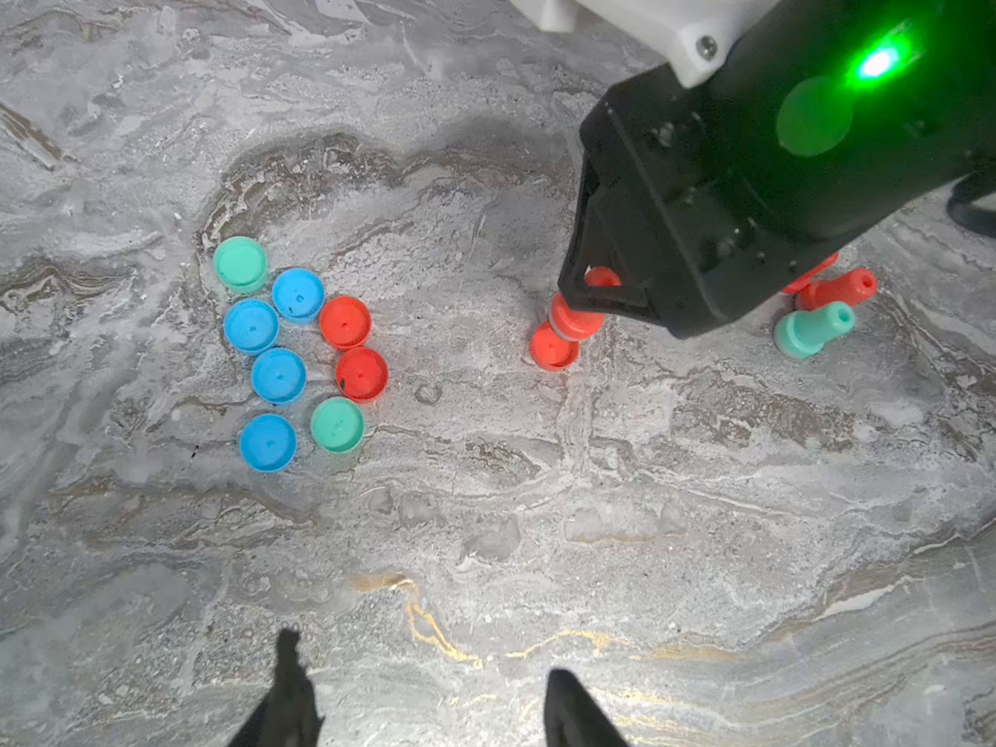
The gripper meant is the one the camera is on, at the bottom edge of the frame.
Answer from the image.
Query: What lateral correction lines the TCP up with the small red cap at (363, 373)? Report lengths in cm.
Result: Estimate: 3.4 cm to the left.
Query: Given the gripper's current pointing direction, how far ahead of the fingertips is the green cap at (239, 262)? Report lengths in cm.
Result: 19.9 cm along the approach axis.
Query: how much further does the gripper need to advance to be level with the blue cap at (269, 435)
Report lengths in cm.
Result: About 14.7 cm along the axis.
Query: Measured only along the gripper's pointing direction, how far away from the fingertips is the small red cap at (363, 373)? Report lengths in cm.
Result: 17.4 cm in the pointing direction.
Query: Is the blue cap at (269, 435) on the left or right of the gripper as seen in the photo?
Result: I'd say left.
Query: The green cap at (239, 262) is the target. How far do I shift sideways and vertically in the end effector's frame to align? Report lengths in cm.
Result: Aligning the claw with the green cap at (239, 262) in the gripper's own frame takes 9.7 cm to the left and 3.9 cm up.
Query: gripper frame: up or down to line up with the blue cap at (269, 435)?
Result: In the gripper frame, pointing straight at the blue cap at (269, 435) requires the gripper to move down.
